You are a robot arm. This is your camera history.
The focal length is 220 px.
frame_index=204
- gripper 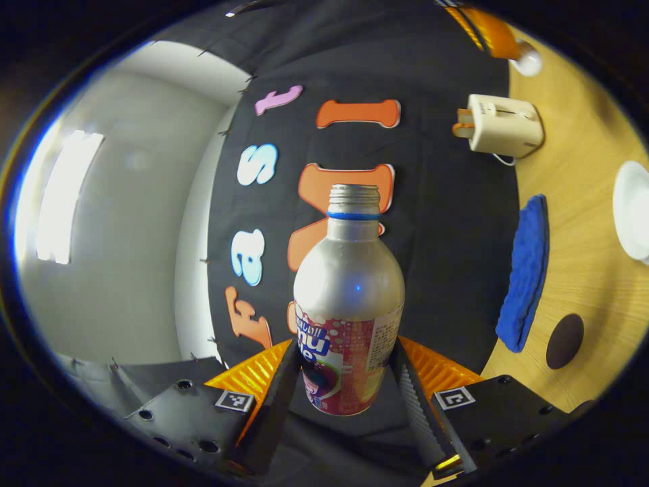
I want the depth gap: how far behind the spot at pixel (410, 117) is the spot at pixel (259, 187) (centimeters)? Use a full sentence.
Taking the spot at pixel (410, 117) as the reference, the spot at pixel (259, 187) is farther away by 30.8 cm.

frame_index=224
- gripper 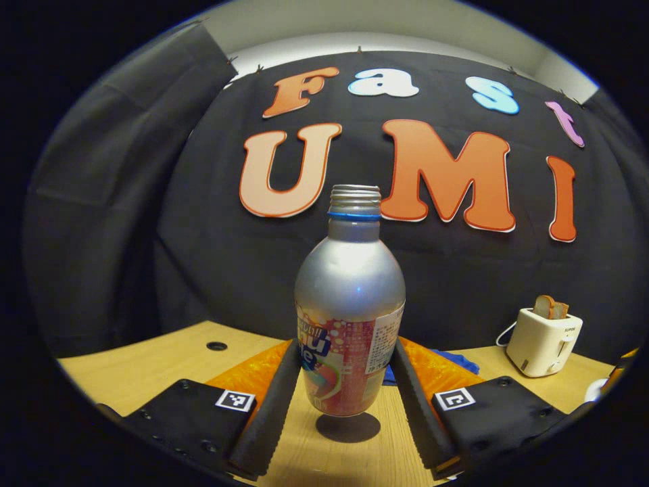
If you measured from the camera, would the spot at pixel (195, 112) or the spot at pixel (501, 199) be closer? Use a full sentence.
Comparing how far the spot at pixel (195, 112) and the spot at pixel (501, 199) are from the camera, the nearer is the spot at pixel (501, 199).

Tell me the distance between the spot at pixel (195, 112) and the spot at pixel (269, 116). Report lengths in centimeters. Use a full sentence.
The straight-line distance between the spot at pixel (195, 112) and the spot at pixel (269, 116) is 45.5 cm.

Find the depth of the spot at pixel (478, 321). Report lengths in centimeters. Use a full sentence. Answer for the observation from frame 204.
Along the camera's viewing axis, the spot at pixel (478, 321) is 42.9 cm out.

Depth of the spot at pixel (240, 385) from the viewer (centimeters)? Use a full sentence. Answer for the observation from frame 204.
The range from the camera to the spot at pixel (240, 385) is 8.1 cm.

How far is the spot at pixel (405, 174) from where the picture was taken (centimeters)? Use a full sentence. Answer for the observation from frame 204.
From the lens, the spot at pixel (405, 174) is about 57.6 cm away.

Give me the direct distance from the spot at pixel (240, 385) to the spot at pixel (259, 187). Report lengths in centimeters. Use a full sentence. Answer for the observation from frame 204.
The spot at pixel (240, 385) and the spot at pixel (259, 187) sit about 87.8 cm from each other.

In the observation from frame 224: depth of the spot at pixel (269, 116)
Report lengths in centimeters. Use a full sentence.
From where the picture was taken, the spot at pixel (269, 116) is about 64.4 cm away.

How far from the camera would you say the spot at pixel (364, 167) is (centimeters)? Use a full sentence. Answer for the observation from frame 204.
The spot at pixel (364, 167) sits 63.0 cm from the camera.

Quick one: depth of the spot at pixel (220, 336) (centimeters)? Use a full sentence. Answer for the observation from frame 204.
The spot at pixel (220, 336) appears at a camera distance of 113.7 cm.

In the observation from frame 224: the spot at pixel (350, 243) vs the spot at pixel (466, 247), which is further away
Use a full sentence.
Of the spot at pixel (350, 243) and the spot at pixel (466, 247), the one sitting further away is the spot at pixel (466, 247).

